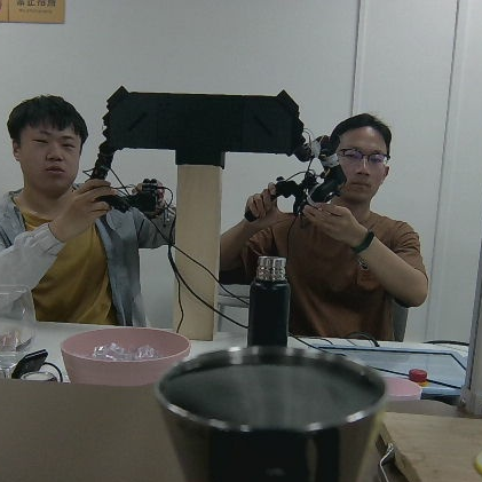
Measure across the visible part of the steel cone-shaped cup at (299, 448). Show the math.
Real span: about 7.6 cm
Edge pixels: (175, 448), (368, 448)
Apparent span = 368 - 175 = 193 px
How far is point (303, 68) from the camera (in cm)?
237.1
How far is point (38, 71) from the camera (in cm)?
241.0
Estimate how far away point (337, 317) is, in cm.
156.0
